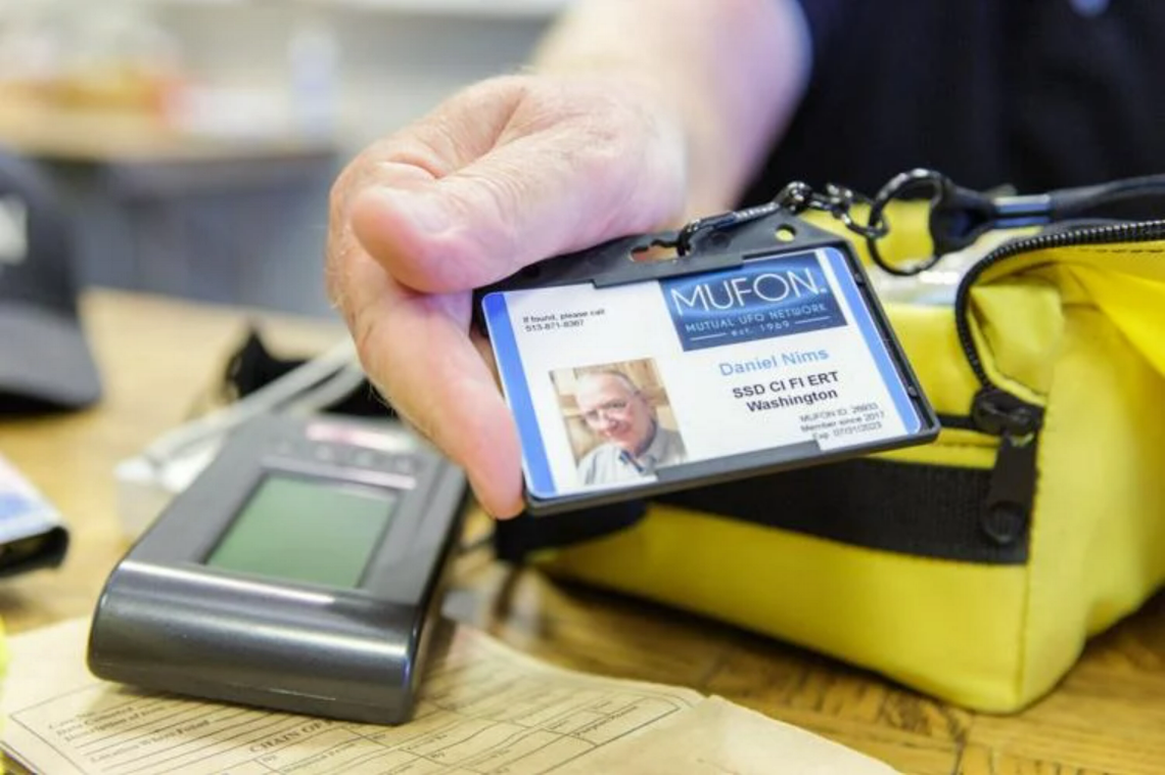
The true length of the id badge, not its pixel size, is 3.4 inches.
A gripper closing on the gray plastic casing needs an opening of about 3.4 inches.
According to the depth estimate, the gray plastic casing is 16.9 inches from the camera.
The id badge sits 16.4 inches from the camera.
